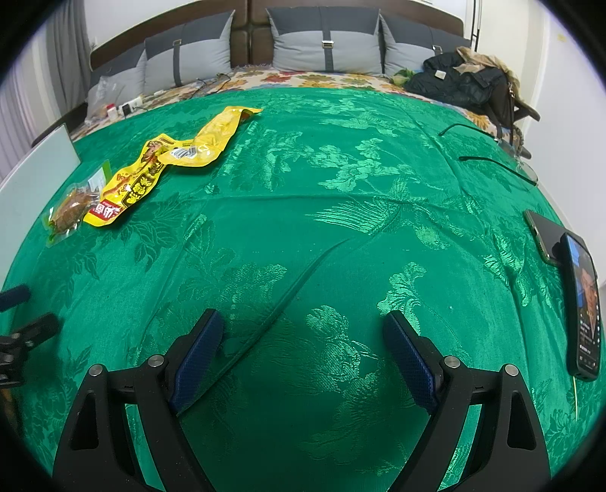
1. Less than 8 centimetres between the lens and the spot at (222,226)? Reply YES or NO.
NO
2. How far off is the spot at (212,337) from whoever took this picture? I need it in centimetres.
about 10 centimetres
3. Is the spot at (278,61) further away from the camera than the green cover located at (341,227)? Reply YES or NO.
YES
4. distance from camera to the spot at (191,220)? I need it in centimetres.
about 17 centimetres
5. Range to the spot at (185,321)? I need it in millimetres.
about 116 millimetres
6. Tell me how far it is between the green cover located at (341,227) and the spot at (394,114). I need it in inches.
about 11 inches
